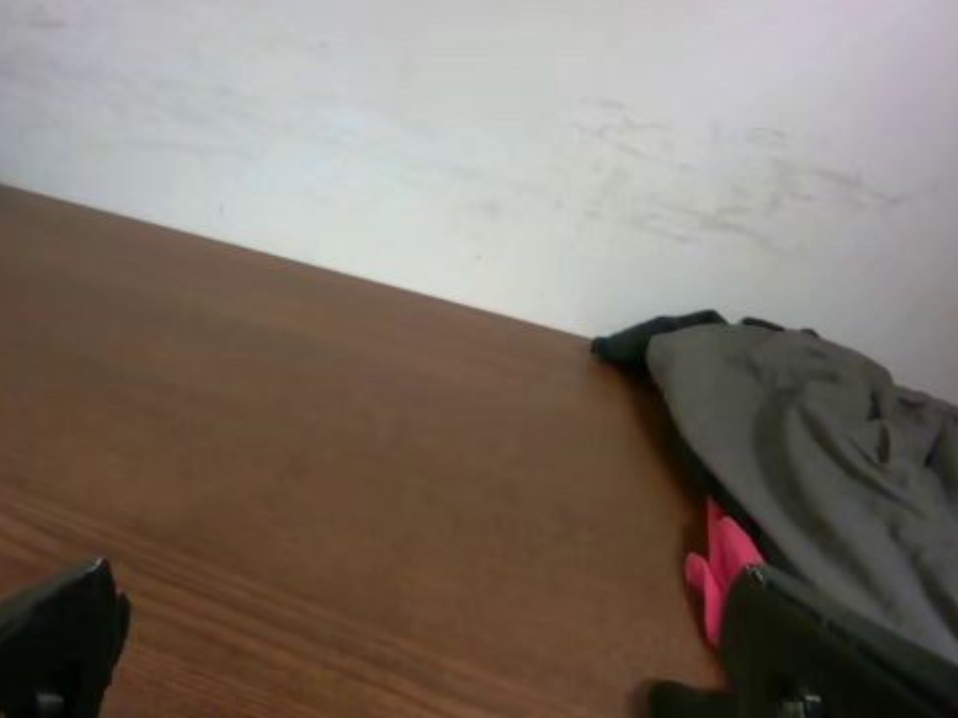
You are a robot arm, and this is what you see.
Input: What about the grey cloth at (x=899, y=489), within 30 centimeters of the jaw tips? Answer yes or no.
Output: No.
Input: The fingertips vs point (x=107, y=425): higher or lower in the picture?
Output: Lower.
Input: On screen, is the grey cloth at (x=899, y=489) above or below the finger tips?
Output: Above.
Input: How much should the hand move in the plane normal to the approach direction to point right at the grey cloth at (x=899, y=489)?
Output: Right: 28.5 centimeters, down: 16.0 centimeters.
